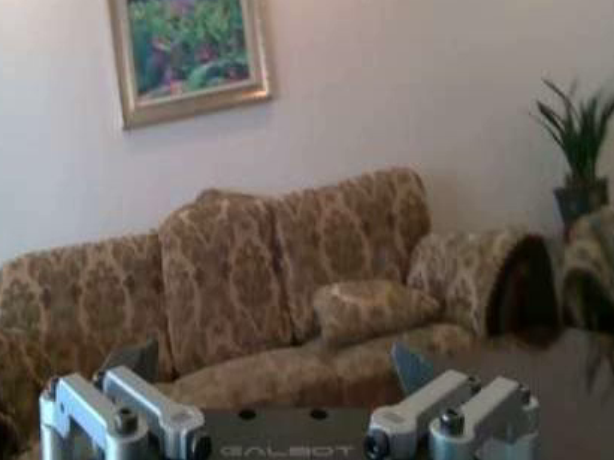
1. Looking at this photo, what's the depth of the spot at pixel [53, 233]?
approximately 221.6 cm
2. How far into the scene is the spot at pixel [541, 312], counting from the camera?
approximately 180.6 cm
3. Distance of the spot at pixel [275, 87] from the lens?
approximately 251.7 cm
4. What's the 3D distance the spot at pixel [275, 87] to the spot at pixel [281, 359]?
approximately 117.1 cm
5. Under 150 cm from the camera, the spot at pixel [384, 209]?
no
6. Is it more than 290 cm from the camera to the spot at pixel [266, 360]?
no
